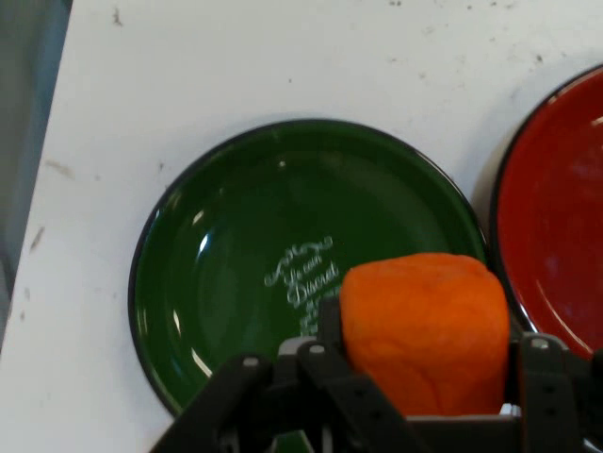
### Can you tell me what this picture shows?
A black gripper holds a soft-looking orange block over a green plate with white lettering, with a red plate beside it on a scuffed white surface.

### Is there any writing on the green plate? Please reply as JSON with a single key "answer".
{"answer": "yes"}

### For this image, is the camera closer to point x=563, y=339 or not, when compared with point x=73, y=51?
Yes.

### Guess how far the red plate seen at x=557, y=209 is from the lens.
Approximately 0.374 m.

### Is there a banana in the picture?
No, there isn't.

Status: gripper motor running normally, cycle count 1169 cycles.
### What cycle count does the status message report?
1169 cycles

